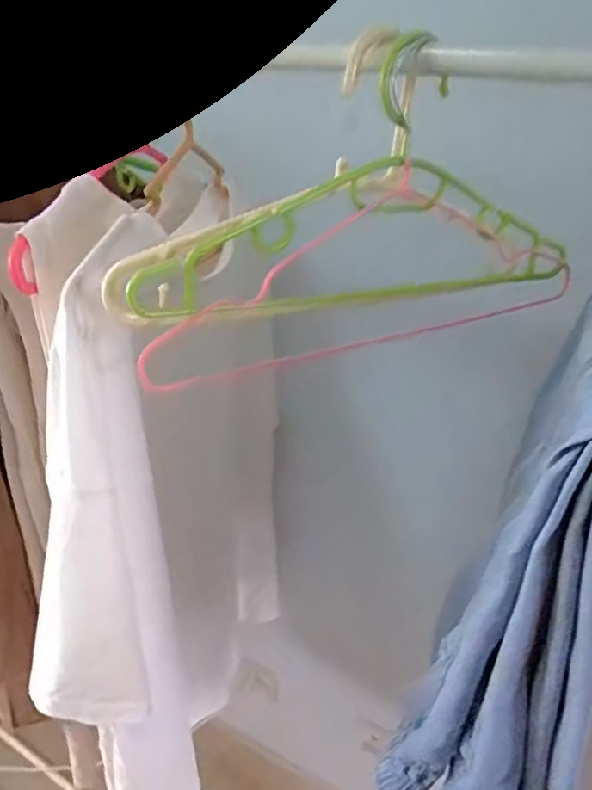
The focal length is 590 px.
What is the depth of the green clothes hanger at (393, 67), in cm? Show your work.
Edge pixels: (126, 302), (564, 247)
Actual span ~ 32.0 cm
Apparent span = sqrt((564 - 126)**2 + (302 - 247)**2) = 441 px
Distance = focal length * actual span / apparent span = 590 * 32.0 / 441 = 42.8 cm
